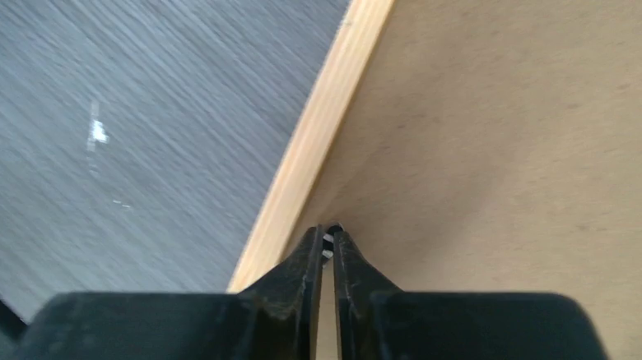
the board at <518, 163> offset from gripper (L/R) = 7.8 centimeters right.
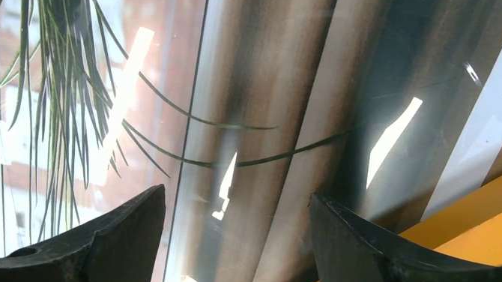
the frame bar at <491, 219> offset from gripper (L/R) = 9.8 centimeters right.
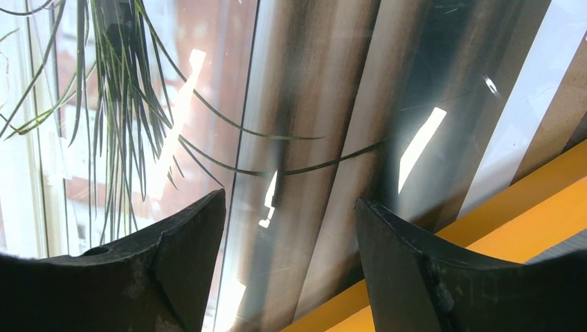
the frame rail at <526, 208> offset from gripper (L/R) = 10.0 centimeters right.
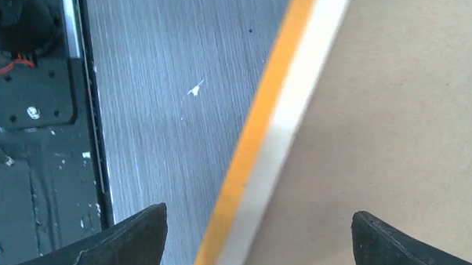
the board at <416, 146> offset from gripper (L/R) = 9.0 centimeters right.
